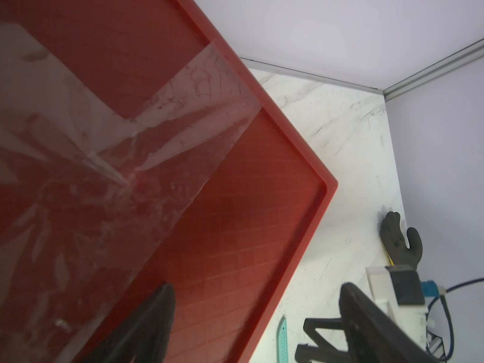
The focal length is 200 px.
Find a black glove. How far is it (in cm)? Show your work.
Position in the image: (402, 255)
Endpoints: (388, 212), (415, 268)
Size in pixels = √((415 - 388)² + (268 - 212)²) = 62 px
Physical size ≈ 16.5 cm
Depth = focal length · physical size / size in pixels = 200 · 16.5 / 62 = 53.2 cm
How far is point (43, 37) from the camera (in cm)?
8.6
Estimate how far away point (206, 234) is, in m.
0.108
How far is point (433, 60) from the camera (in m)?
0.546
